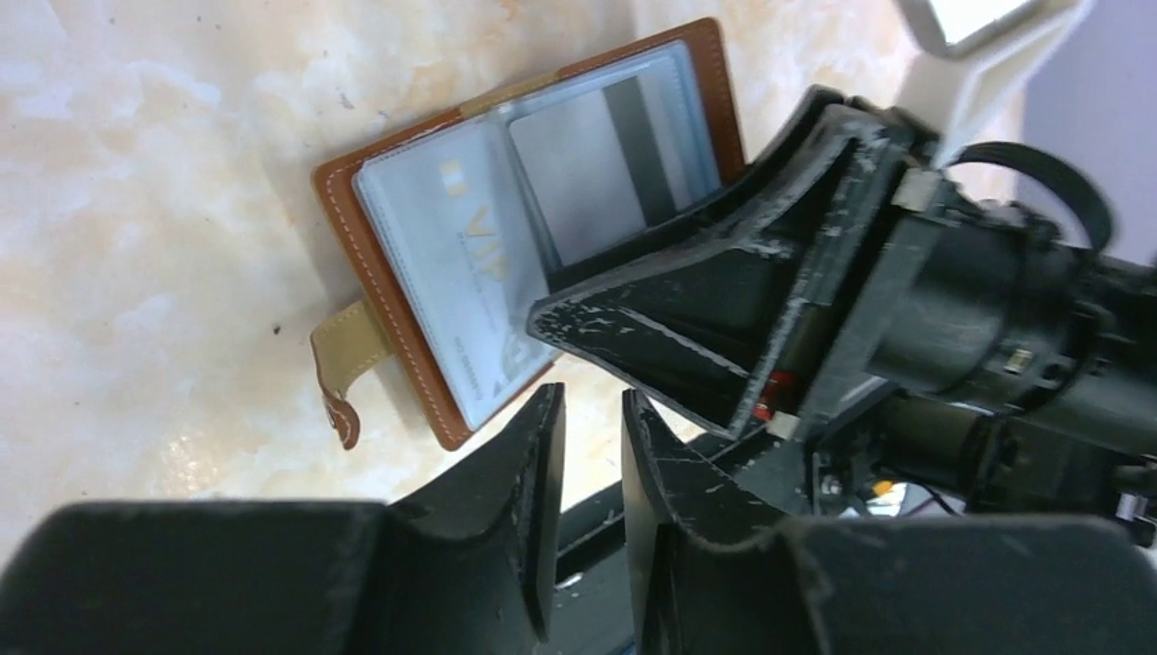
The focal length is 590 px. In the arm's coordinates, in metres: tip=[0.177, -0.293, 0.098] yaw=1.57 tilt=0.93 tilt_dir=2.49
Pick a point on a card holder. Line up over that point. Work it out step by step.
Card holder: at (500, 191)
Spot straight below the gripper: (458, 355)
Offset right in the image ~ 0.021 m
Offset up in the image ~ 0.056 m
Image right, in the arm's axes = (cos(yaw), sin(yaw)) = (cos(1.57), sin(1.57)) = (0.001, 1.000)
Image up, in the arm's axes = (-sin(yaw), cos(yaw)) = (-1.000, 0.001)
Move = offset right * image right + offset up * image up = 0.021 * (0.001, 1.000) + 0.056 * (-1.000, 0.001) = (-0.056, 0.021) m
Goal = tip + move = (0.177, -0.293) + (-0.056, 0.021) = (0.121, -0.272) m
Distance to move = sqrt((-0.056)**2 + 0.021**2) = 0.060 m
Already lined up (within 0.02 m)? 0.060 >= 0.02, so no
